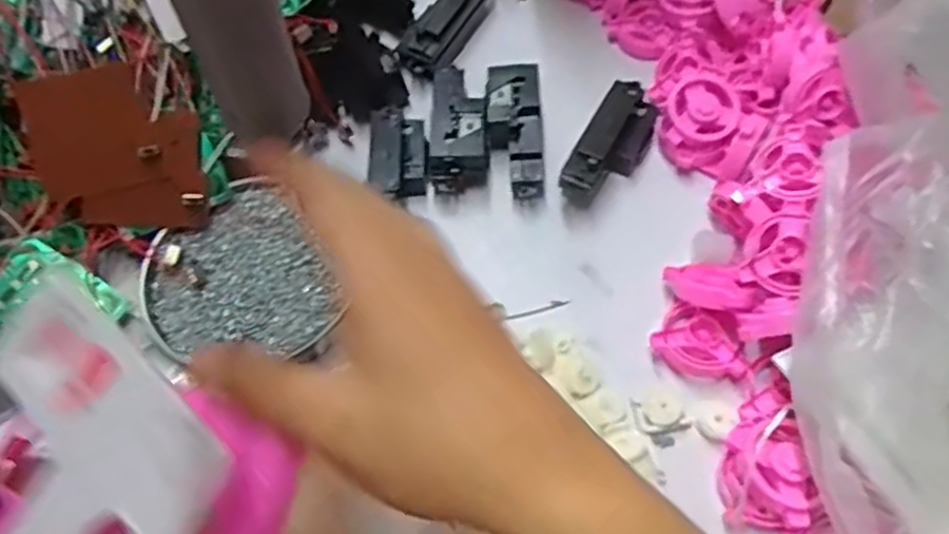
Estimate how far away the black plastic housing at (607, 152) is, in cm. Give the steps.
Edge pixels: (643, 88), (572, 205)
True span ≈ 9.2 cm
Span in the image = √((643 - 572)² + (205 - 88)²) = 137 px
Focal length ≈ 740 px
Distance = focal length × true span / span in the image = 740 × 9.2 / 137 = 49.7 cm
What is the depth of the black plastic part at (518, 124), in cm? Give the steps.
Edge pixels: (508, 65), (520, 201)
True span ≈ 9.4 cm
Span in the image = √((520 - 508)² + (201 - 65)²) = 137 px
Distance = focal length × true span / span in the image = 740 × 9.4 / 137 = 50.8 cm
